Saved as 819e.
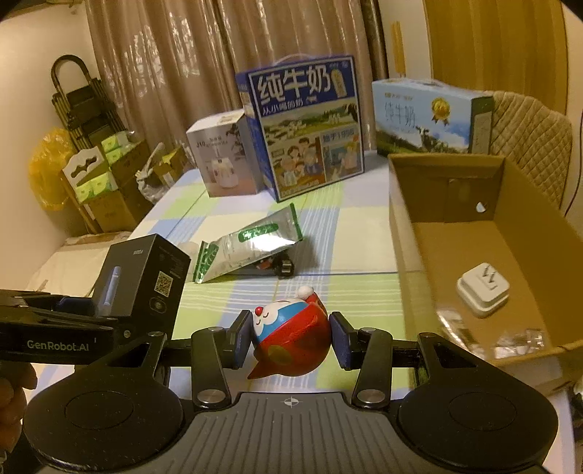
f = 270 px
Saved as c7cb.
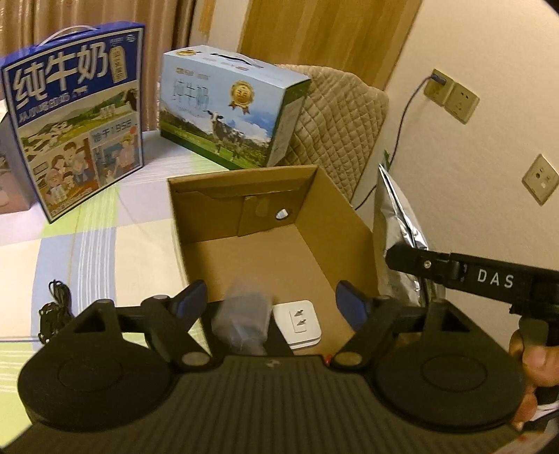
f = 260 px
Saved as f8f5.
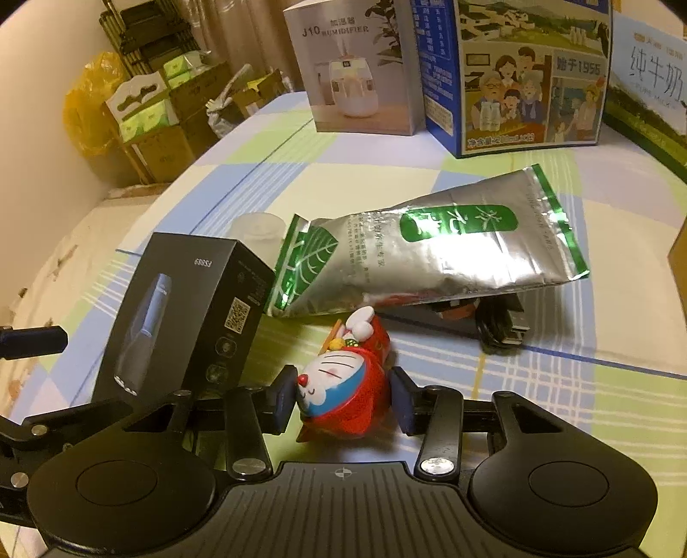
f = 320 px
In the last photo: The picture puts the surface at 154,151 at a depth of ninety-three centimetres.
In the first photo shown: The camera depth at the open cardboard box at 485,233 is thirty-eight centimetres.
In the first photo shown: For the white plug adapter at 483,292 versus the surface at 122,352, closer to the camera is the surface at 122,352.
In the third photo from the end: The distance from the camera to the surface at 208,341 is nine centimetres.
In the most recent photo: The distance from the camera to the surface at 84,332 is twenty-five centimetres.
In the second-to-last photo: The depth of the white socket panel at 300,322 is thirty centimetres.
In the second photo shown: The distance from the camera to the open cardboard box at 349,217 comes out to thirty-two centimetres.
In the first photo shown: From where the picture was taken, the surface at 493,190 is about thirty-six centimetres away.
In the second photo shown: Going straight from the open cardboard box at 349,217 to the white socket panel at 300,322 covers fifteen centimetres.
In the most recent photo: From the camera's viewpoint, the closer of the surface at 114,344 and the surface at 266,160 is the surface at 114,344.
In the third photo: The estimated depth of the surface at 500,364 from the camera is sixteen centimetres.
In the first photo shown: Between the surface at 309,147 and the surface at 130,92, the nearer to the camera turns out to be the surface at 309,147.
